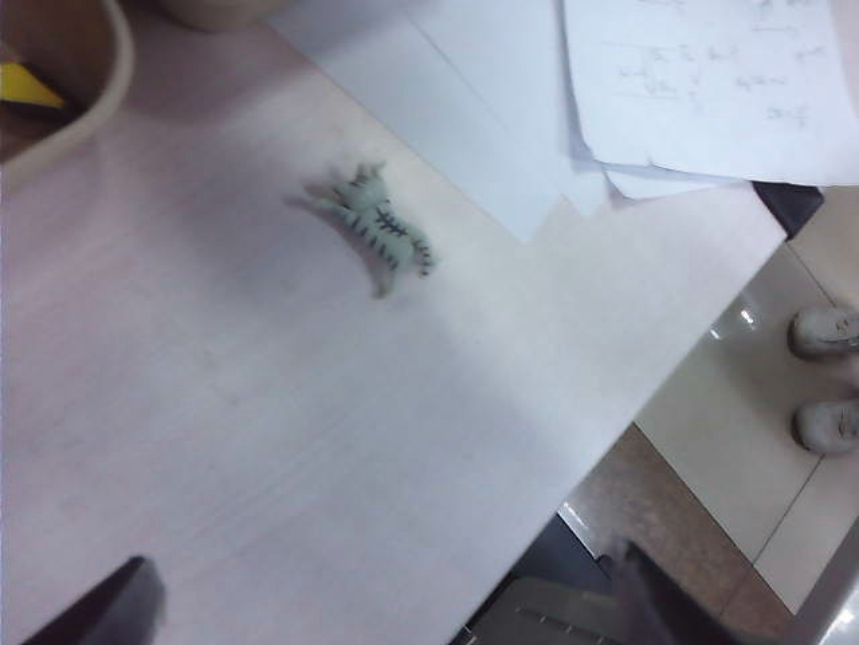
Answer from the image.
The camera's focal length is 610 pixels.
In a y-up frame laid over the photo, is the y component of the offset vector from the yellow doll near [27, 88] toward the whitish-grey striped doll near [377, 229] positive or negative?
Negative.
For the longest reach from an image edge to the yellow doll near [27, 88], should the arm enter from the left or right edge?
Right.
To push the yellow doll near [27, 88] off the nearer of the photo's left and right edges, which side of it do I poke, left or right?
Right.
